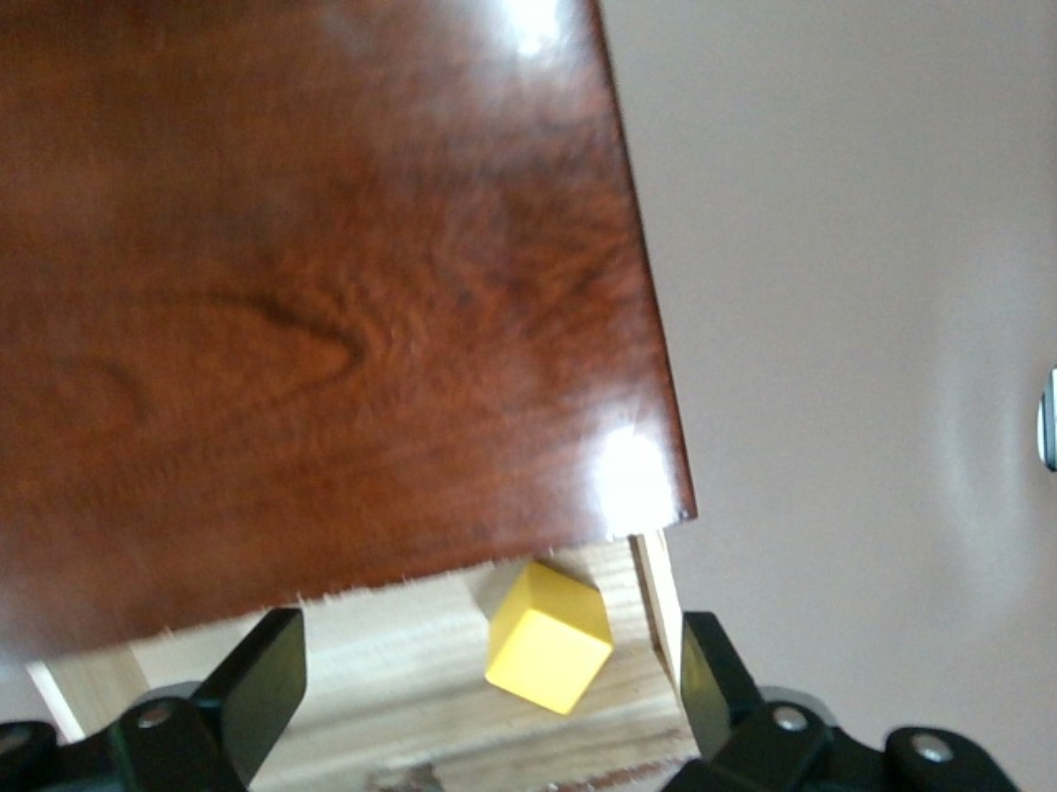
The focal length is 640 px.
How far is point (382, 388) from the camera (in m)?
0.25
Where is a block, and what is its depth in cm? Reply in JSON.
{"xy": [549, 634], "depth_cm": 32.2}
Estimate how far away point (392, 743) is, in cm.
36.4
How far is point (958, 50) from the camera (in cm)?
42.5
